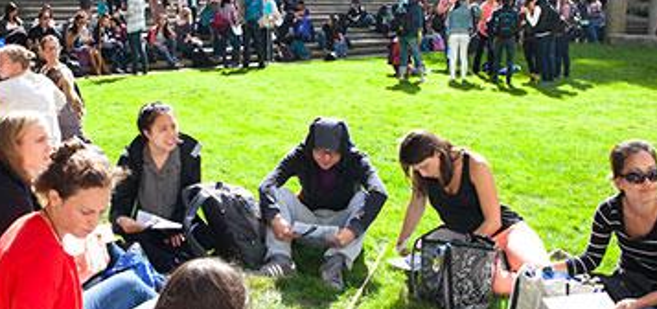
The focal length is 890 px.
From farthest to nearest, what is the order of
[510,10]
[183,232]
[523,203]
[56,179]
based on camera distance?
[510,10], [523,203], [183,232], [56,179]

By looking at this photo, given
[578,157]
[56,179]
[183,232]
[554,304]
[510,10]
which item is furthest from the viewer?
[510,10]

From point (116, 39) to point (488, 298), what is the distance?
43.8 ft

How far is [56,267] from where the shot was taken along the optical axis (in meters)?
3.24

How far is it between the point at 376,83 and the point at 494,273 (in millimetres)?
10566

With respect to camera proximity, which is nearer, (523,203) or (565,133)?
(523,203)

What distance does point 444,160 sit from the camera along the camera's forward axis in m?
5.49

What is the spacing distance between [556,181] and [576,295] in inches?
157

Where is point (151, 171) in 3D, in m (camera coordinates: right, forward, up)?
(-1.22, 6.05, -0.12)

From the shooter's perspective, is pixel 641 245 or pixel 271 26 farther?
pixel 271 26

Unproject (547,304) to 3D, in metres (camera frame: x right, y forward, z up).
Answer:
(1.14, 4.72, -0.79)

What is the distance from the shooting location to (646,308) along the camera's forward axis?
466 cm

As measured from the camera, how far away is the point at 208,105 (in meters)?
12.6

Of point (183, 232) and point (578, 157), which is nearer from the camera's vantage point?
point (183, 232)

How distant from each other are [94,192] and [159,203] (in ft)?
8.94

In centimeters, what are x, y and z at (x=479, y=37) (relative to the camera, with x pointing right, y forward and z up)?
(282, 1682, 219)

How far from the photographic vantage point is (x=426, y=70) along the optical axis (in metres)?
17.6

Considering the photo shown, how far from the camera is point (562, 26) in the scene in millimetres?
16286

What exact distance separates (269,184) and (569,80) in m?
11.9

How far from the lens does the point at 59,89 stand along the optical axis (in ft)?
26.1

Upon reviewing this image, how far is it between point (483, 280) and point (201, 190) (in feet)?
6.63

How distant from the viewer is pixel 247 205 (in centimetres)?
602

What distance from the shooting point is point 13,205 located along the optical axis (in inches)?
163
